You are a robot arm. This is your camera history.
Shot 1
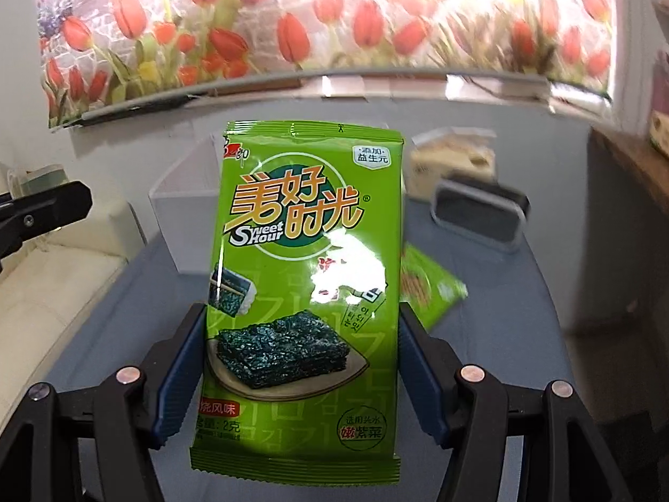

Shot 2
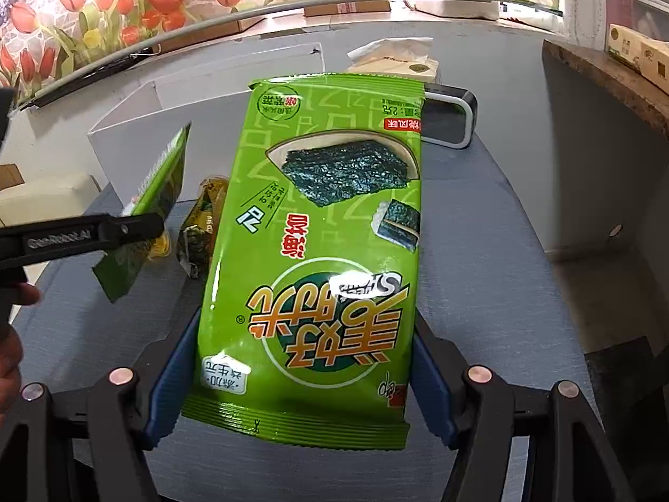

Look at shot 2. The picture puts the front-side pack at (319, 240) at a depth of 10.6 cm.
